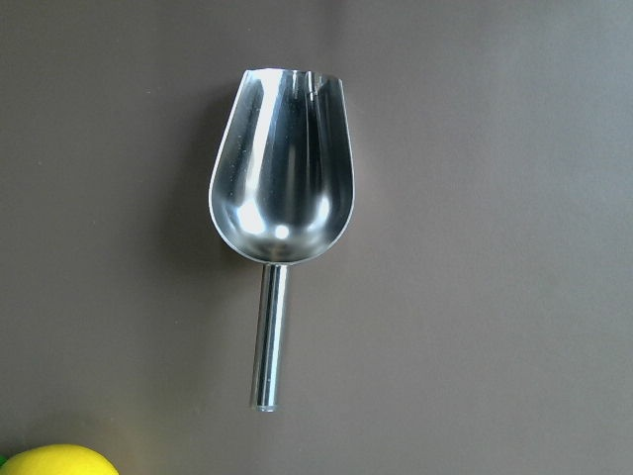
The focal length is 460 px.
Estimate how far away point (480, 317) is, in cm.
34.4
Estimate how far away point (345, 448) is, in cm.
34.9
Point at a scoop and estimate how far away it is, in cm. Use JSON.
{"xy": [282, 198], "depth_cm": 29.9}
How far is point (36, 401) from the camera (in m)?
0.353
